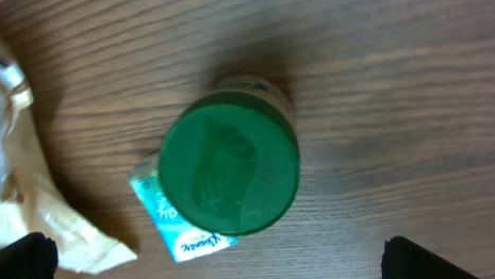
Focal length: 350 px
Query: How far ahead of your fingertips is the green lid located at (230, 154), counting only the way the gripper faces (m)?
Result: 0.063 meters
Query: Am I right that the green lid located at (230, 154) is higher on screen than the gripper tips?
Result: yes
